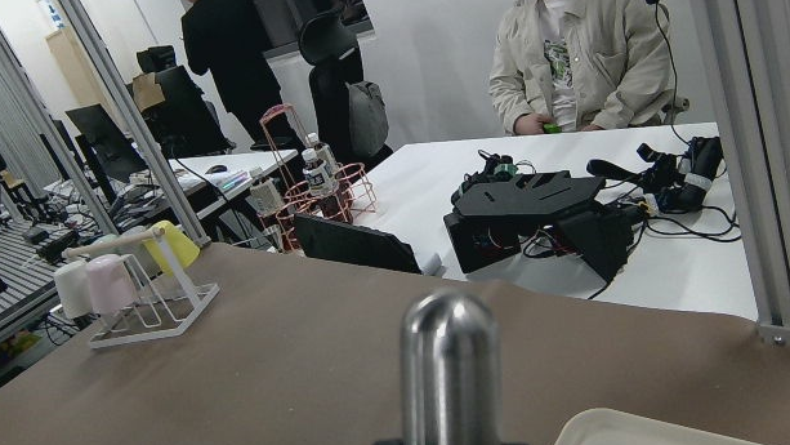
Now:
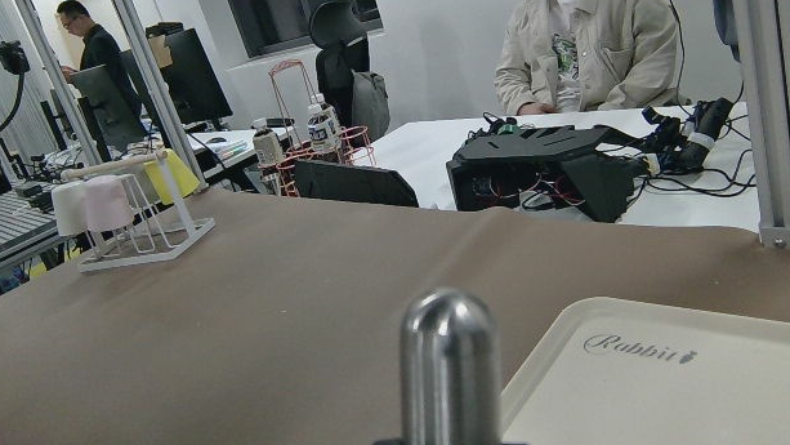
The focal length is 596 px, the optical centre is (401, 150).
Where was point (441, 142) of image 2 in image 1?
[439, 170]
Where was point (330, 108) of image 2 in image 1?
[325, 147]
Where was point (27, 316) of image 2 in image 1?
[42, 405]
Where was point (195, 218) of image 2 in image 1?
[199, 284]
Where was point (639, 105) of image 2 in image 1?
[637, 113]
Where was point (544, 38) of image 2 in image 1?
[535, 45]
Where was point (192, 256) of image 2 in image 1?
[199, 330]
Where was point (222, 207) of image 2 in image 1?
[225, 267]
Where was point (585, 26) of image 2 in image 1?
[576, 30]
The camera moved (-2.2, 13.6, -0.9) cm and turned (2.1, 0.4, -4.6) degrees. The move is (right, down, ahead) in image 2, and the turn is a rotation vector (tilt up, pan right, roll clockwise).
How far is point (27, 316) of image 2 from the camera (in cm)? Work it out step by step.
Match in image 1: (42, 405)
Lens distortion: small
With the camera's turn undone = (42, 405) rotated by (-2.1, -0.4, 4.6) degrees = (10, 402)
Disparity in y = 402 - 316 = 86 px
Pixels from centre = 402 - 150 = 252 px
Depth = (focal length * move down - pixels from centre * move ahead) / disparity = (596 * 13.6 - 252 * (-0.9)) / 86 = (8105.6 - (-226.8)) / 86 = 8332.4 / 86 = 96.9 cm
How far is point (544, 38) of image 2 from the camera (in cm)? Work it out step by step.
Match in image 1: (535, 45)
Lens distortion: small
With the camera's turn undone = (535, 45) rotated by (-2.1, -0.4, 4.6) degrees = (537, 78)
Disparity in y = 78 - 38 = 40 px
Pixels from centre = 78 - 150 = -72 px
Depth = (focal length * move down - pixels from centre * move ahead) / disparity = (596 * 13.6 - (-72) * (-0.9)) / 40 = (8105.6 - 64.8) / 40 = 8040.8 / 40 = 201.0 cm
